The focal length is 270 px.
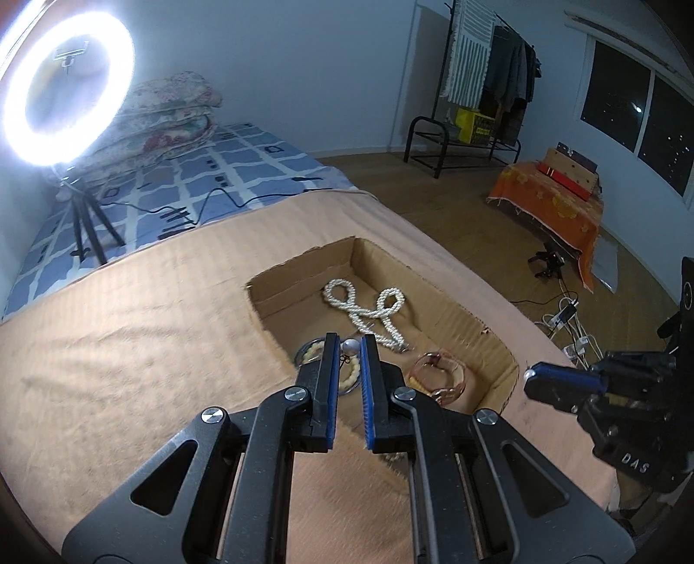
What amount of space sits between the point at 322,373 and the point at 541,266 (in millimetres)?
1346

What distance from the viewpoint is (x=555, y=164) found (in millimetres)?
1244

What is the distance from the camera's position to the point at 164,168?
678 millimetres

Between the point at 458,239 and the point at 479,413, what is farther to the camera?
the point at 458,239

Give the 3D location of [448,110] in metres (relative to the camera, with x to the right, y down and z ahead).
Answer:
(0.874, -1.421, 1.895)

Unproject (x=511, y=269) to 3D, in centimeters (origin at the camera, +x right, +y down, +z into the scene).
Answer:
(71.1, -2.2, 101.2)

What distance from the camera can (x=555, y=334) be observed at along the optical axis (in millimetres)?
706

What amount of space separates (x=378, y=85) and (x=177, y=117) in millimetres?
1435

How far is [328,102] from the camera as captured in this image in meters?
1.471

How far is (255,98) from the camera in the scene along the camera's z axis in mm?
1194

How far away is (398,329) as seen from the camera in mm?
314

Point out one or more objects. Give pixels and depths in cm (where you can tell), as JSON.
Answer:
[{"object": "pearl earring", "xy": [350, 346]}, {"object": "cardboard box", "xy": [473, 319], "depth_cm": 26.1}, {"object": "tripod", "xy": [88, 218]}, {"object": "tan blanket", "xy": [130, 347], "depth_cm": 24.0}, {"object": "pinkish bangle", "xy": [440, 378]}, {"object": "white twisted pearl necklace", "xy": [369, 313]}]

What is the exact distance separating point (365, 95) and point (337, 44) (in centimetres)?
44.5

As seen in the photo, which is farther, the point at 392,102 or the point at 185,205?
the point at 392,102

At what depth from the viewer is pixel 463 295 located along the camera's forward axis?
0.381 m

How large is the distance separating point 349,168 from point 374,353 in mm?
1684

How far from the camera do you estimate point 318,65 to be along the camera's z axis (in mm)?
1242

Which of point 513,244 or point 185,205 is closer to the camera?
point 185,205
